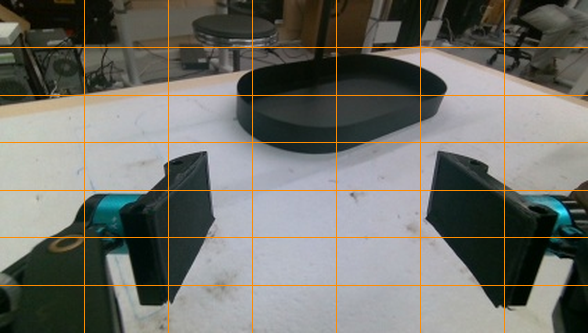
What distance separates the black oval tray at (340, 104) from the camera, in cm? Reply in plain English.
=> I'd estimate 38.4 centimeters.
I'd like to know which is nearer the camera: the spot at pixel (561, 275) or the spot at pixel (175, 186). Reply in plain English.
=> Going with the spot at pixel (175, 186).
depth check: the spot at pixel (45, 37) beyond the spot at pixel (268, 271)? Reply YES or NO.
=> YES
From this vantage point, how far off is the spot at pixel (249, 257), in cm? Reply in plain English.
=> About 19.3 centimeters from the camera.
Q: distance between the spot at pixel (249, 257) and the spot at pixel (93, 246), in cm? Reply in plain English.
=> They're about 14.0 centimeters apart.
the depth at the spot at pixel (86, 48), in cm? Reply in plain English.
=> 213.9 centimeters, roughly.
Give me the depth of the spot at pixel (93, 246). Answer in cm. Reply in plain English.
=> It's roughly 6.0 centimeters from the lens.
